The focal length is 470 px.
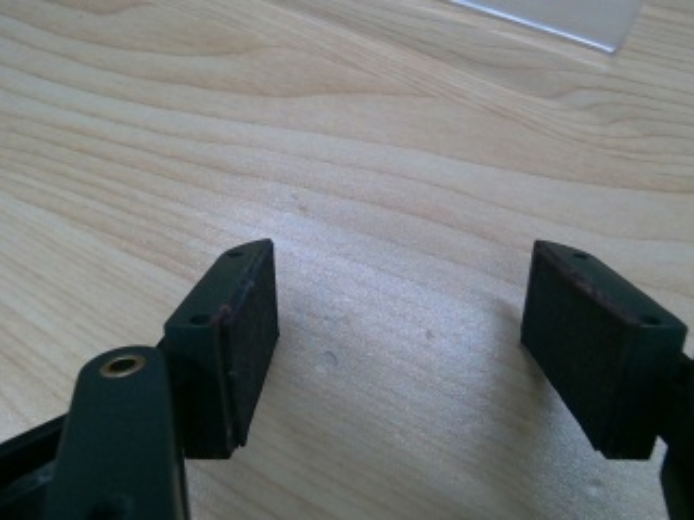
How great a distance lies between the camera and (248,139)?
0.143 meters

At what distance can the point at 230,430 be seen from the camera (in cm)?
7.2

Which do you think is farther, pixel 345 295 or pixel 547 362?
pixel 345 295

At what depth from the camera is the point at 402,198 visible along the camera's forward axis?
0.132m

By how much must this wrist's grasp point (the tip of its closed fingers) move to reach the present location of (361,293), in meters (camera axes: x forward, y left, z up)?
(0.007, 0.009, -0.002)

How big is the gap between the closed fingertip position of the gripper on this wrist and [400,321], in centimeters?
0.9

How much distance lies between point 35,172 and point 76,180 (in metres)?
0.014

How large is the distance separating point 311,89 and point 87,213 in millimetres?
76

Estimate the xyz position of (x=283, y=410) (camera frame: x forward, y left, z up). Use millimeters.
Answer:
(107, 14, -34)

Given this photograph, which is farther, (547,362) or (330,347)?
(330,347)

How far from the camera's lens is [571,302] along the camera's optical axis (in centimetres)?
8.1

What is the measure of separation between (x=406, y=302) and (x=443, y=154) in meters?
0.049

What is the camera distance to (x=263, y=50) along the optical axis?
0.162 m

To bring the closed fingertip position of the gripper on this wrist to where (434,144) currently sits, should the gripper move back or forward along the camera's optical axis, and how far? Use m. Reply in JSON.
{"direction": "forward", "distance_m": 0.029}

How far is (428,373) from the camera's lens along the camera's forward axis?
0.359 ft

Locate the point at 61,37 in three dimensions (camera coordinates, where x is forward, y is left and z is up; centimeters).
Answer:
(16.8, 10.0, 7.8)

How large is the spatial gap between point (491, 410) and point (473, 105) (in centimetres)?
9.4

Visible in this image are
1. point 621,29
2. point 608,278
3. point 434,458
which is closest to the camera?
point 608,278

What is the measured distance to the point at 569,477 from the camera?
98 mm

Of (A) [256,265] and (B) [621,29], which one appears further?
(B) [621,29]

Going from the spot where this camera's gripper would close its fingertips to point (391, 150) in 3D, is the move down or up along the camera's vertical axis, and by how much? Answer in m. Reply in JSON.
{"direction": "up", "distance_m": 0.039}

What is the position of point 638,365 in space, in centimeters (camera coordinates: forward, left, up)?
(6.6, -4.2, -1.5)

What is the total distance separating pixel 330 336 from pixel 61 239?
78 millimetres

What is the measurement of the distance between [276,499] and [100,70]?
0.475ft

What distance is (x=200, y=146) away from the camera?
14.2cm

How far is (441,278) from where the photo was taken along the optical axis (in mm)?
120

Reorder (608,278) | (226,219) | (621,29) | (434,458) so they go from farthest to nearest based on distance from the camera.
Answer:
1. (621,29)
2. (226,219)
3. (434,458)
4. (608,278)
